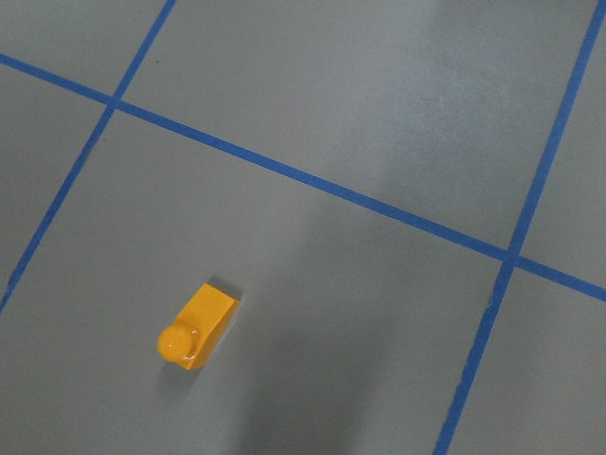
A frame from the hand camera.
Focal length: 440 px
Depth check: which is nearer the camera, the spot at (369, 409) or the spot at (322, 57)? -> The spot at (369, 409)
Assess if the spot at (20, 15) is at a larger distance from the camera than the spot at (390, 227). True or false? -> True
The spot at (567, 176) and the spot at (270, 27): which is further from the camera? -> The spot at (270, 27)
